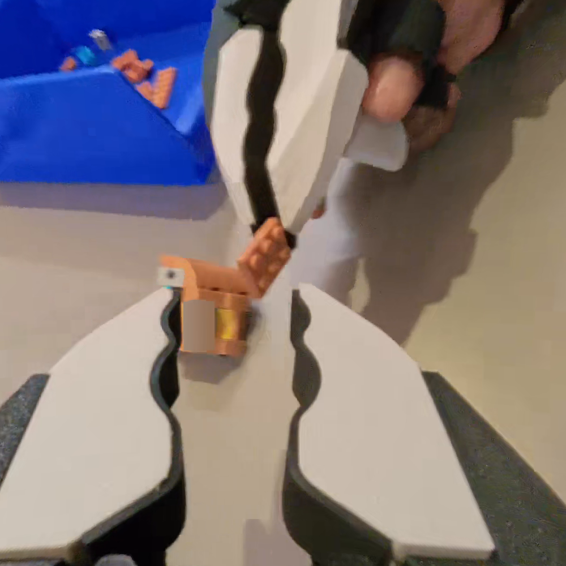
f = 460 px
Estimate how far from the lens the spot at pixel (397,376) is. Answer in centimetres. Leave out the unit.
9.4
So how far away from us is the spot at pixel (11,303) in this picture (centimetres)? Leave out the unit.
32.9
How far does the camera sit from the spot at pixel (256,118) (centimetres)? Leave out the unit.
17.4
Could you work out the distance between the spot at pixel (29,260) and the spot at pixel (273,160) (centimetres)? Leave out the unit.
28.2
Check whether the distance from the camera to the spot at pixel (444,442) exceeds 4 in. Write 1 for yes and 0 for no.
0
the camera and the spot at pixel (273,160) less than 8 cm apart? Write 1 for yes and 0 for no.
0
